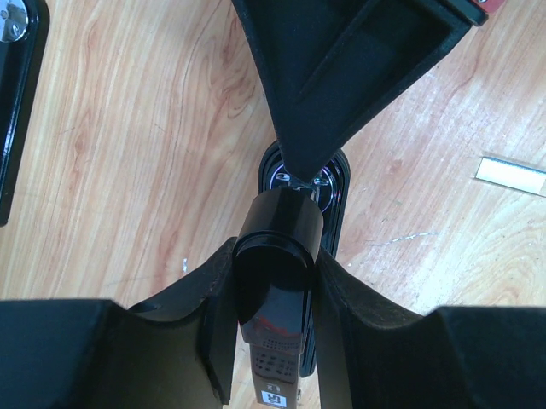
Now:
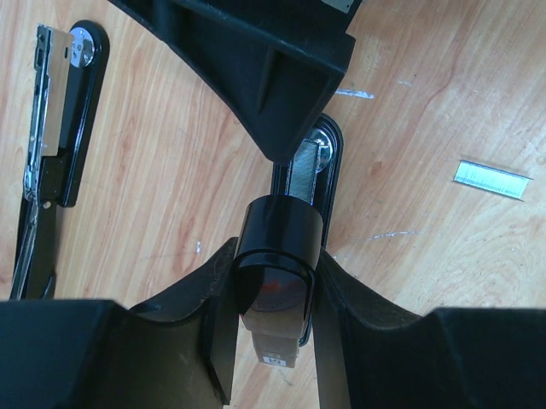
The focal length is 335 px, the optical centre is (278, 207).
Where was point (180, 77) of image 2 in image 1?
[154, 60]
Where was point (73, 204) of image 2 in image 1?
[5, 223]
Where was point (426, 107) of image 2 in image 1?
[448, 102]
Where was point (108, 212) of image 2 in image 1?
[58, 230]
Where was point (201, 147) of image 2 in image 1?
[186, 147]
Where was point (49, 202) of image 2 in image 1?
out of view
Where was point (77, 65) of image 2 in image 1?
[1, 38]
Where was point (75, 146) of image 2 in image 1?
[5, 148]
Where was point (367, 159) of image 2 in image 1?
[385, 158]
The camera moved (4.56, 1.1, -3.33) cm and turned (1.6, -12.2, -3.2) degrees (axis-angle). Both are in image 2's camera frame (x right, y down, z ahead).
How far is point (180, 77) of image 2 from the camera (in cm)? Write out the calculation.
Same point in image 1: (154, 60)
Lens distortion: small
With the camera's turn undone = (154, 60) rotated by (-1.6, 12.2, 3.2) degrees = (239, 74)
Disparity in x = 239 - 180 = 59 px
Pixels from centre = 239 - 278 = -39 px
Depth = (focal length * move right - pixels from centre * move ahead) / disparity = (335 * 4.56 - (-39) * (-3.33)) / 59 = (1527.6 - 129.87) / 59 = 1397.73 / 59 = 23.7 cm
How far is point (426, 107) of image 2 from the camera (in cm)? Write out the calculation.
Same point in image 1: (448, 102)
Lens distortion: small
With the camera's turn undone = (448, 102) rotated by (-1.6, 12.2, 3.2) degrees = (555, 110)
Disparity in x = 555 - 426 = 129 px
Pixels from centre = 555 - 278 = 277 px
Depth = (focal length * move right - pixels from centre * move ahead) / disparity = (335 * 4.56 - 277 * (-3.33)) / 129 = (1527.6 - (-922.41)) / 129 = 2450.01 / 129 = 19.0 cm
